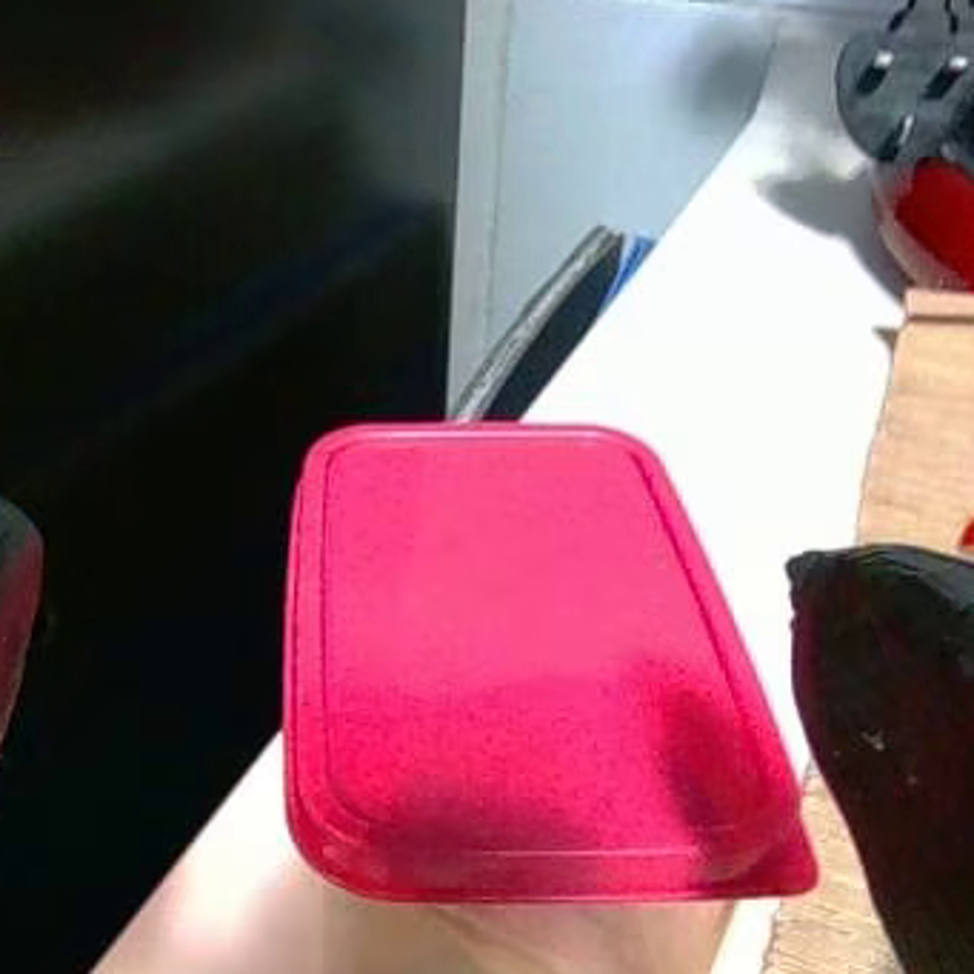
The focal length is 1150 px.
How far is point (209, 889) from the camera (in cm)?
19.3
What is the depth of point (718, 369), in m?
0.347
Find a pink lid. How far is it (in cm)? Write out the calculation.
Pixel: (529, 718)
Endpoints: (287, 664), (749, 664)
Size in pixels = 749 - 287 = 462 px
True size ≈ 6.0 cm
Depth = focal length · true size / size in pixels = 1150 · 6.0 / 462 = 14.9 cm
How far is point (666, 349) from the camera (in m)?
0.358
